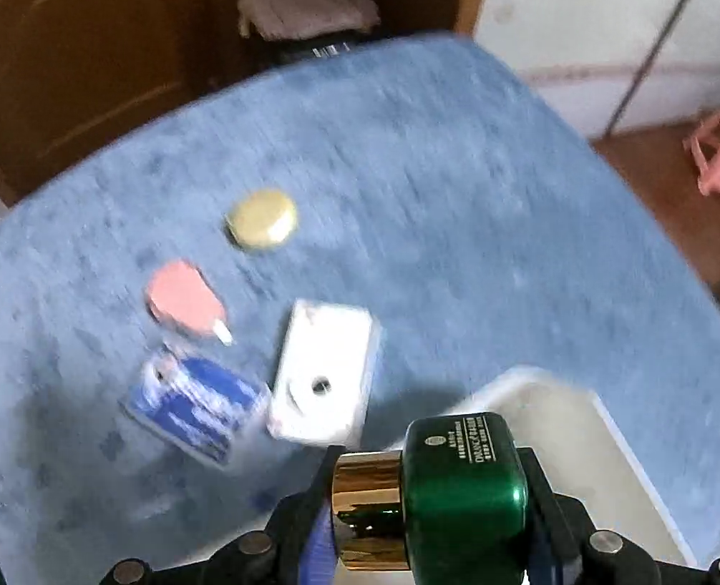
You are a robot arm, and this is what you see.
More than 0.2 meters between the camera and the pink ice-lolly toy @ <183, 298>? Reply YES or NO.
YES
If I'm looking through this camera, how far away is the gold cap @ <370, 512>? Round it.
0.09 meters
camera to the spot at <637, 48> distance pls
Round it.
0.96 meters
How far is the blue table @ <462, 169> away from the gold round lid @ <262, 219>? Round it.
0.18 meters
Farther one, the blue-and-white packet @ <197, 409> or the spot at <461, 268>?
The spot at <461, 268>
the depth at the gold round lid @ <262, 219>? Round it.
0.33 meters
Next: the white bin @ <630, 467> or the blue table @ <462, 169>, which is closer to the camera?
The white bin
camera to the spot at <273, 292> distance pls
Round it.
0.32 meters
